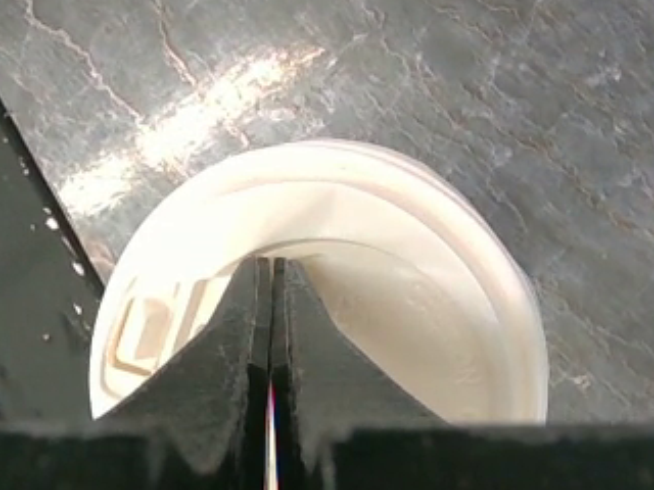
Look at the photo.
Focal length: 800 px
camera range to the spot at (x=307, y=213) (millimeters):
142
the spot at (x=5, y=258) distance to camera (millimeters):
284
more remote of the spot at (x=319, y=192) and the spot at (x=258, y=90):
spot at (x=258, y=90)
depth reading for the spot at (x=139, y=219) (millimeters):
276
the spot at (x=511, y=397) range from camera (millimeters):
144
depth reading for the spot at (x=31, y=76) (millimeters):
278
d(the spot at (x=307, y=213), the spot at (x=31, y=76)) (millimeters):
178
